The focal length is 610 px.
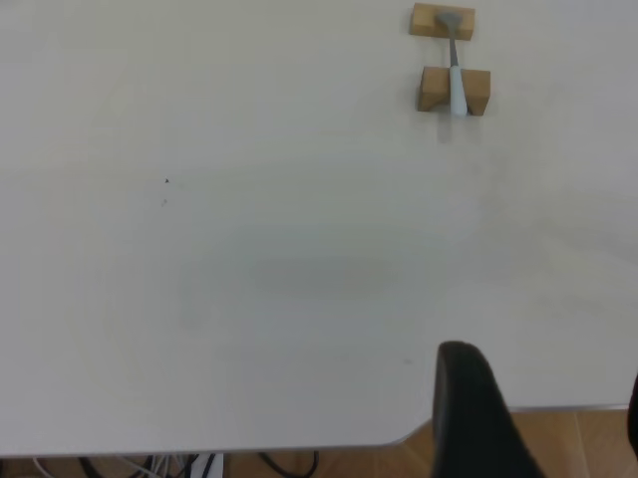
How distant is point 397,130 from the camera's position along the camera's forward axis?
56.8cm

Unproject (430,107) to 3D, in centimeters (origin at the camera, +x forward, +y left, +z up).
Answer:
(57.2, -9.7, 13.1)

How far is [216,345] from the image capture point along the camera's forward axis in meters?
0.48

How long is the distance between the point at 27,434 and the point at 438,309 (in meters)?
0.32

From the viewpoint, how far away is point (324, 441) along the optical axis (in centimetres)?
44.9

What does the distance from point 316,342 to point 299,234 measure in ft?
0.32

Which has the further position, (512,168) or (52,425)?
(512,168)

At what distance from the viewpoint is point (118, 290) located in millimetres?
501

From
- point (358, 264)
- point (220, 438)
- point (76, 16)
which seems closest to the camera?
point (220, 438)

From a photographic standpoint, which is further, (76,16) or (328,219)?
(76,16)

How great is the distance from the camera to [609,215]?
52.6 cm

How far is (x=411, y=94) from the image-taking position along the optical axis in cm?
58.6

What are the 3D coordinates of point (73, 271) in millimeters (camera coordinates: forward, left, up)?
(509, 209, -21)

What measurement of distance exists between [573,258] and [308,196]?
9.01 inches

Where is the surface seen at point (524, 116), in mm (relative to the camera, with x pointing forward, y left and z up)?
(573, -186, 122)

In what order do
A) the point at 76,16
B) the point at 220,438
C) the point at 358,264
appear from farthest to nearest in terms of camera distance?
the point at 76,16, the point at 358,264, the point at 220,438

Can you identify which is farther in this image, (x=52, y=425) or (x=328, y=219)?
(x=328, y=219)

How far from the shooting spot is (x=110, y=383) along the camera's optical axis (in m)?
0.47

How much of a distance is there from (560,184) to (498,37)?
6.90 inches

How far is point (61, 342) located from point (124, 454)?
0.10 meters

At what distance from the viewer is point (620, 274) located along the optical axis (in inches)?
19.79

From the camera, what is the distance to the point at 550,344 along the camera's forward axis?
478 millimetres

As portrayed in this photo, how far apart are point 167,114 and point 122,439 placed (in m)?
0.30
